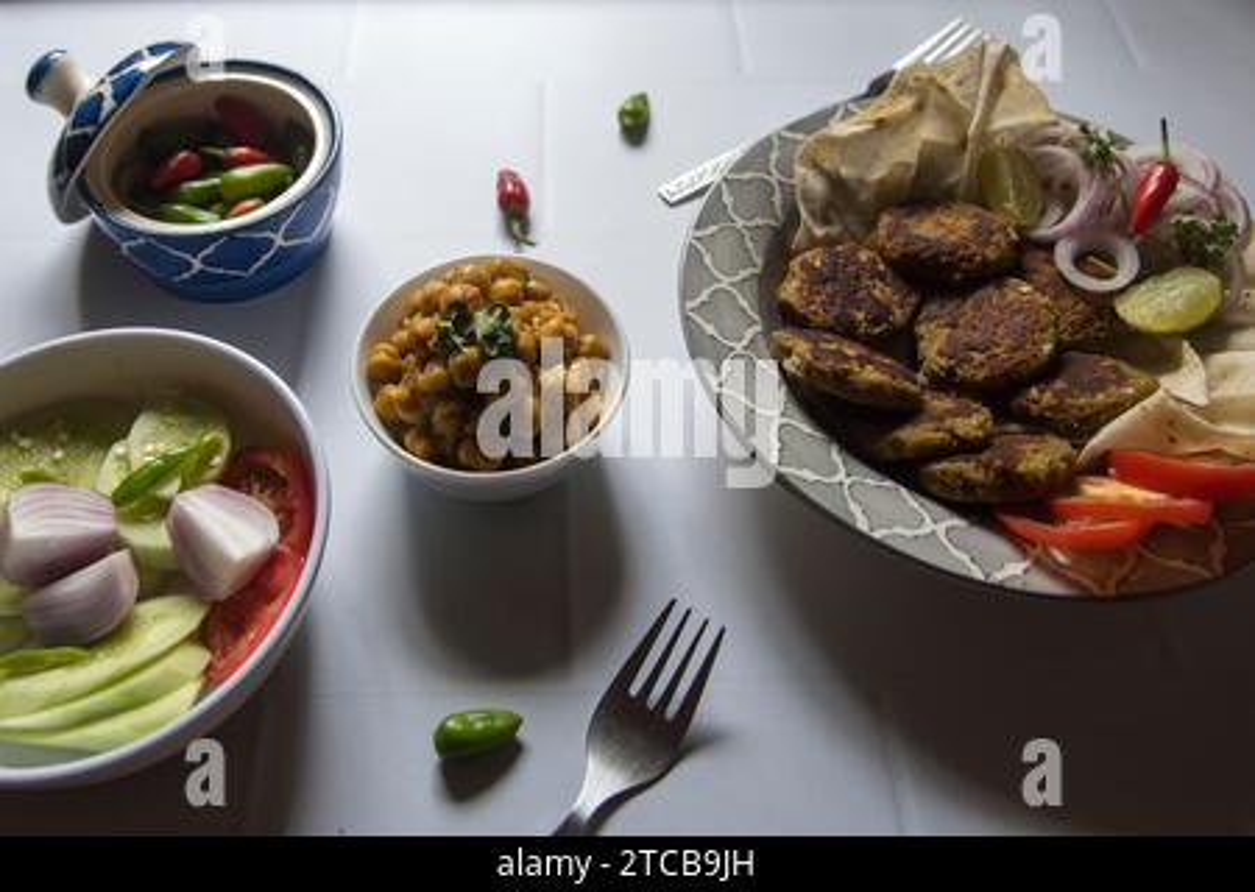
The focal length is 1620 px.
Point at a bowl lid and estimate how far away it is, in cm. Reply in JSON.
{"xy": [90, 110], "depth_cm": 66.7}
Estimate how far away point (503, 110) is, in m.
0.824
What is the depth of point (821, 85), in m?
0.847
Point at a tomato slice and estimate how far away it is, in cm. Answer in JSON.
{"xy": [1125, 503], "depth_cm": 59.2}
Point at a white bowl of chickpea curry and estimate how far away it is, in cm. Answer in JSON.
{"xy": [492, 374], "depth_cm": 61.9}
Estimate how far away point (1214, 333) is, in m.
0.678
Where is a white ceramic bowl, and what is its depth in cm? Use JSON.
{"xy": [511, 478], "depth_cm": 61.9}
